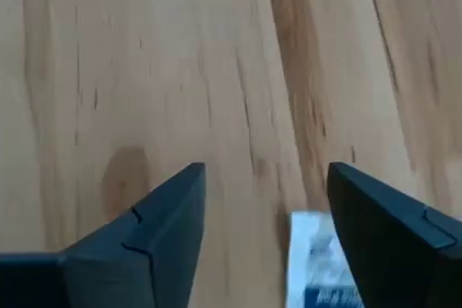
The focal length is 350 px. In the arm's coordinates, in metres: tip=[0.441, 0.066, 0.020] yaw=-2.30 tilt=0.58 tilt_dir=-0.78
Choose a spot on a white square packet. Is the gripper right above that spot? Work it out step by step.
White square packet: pixel (321, 267)
Going straight down, the gripper lands at: (264, 179)
Offset right in the picture ≈ 0.022 m
Offset up in the picture ≈ -0.032 m
Picture right, in the arm's axes = (cos(yaw), sin(yaw)) = (cos(-2.30), sin(-2.30)) = (-0.666, -0.746)
Picture up, in the arm's axes = (-sin(yaw), cos(yaw)) = (0.746, -0.666)
Move = offset right · picture right + offset up · picture up = 0.022 · (-0.666, -0.746) + (-0.032) · (0.746, -0.666) = (-0.039, 0.005) m
New position = tip + move = (0.441, 0.066) + (-0.039, 0.005) = (0.402, 0.071) m
Length of the move = √((-0.039)² + 0.005²) = 0.039 m
Lined up (within 0.02 m)? 0.039 ≥ 0.02, so no
